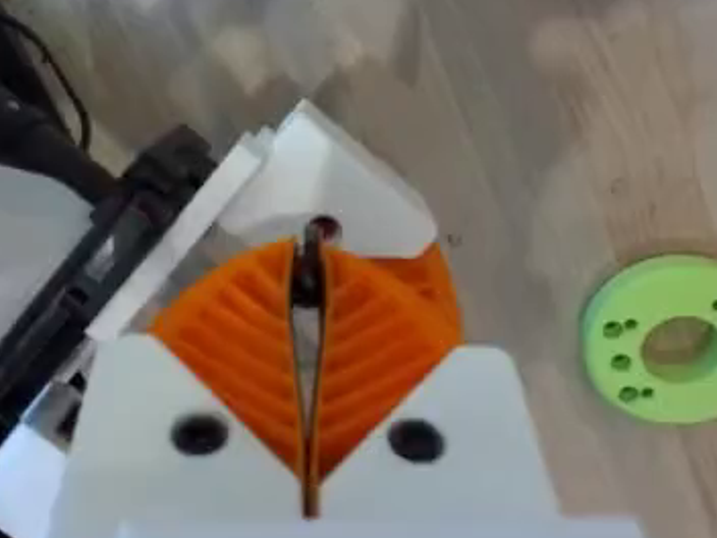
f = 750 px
**Question:** In this picture, how far from the camera is the green disc at column 677, row 337 in cm? A rough figure will do.
**Answer:** 40 cm

**Question:** Find the distance between the black holder at column 104, row 272 and the camera. (in cm) A rough figure will do.
**Answer:** 20 cm

**Question:** In this image, which is closer: the point at column 379, row 445 or the point at column 603, row 298?
**Answer:** the point at column 379, row 445

**Question:** Depth reading at the point at column 265, row 180 in cm? A rough figure will do.
**Answer:** 20 cm

